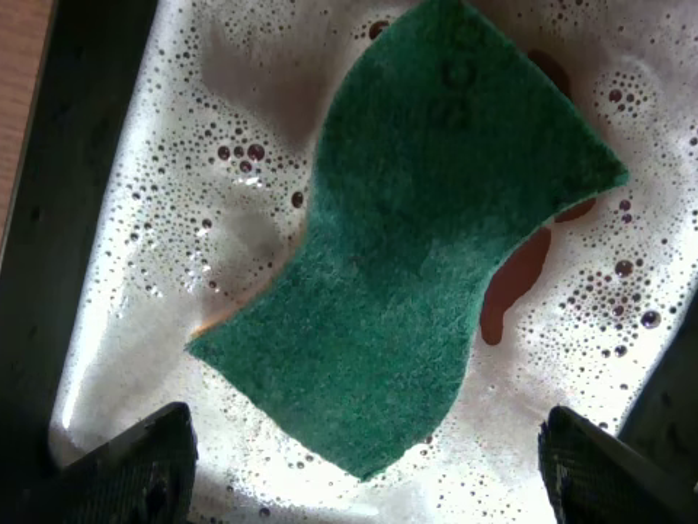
* **planar gripper move to the green sponge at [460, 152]:** right 2.3 centimetres, up 4.6 centimetres
* **camera depth of the green sponge:** 11.3 centimetres
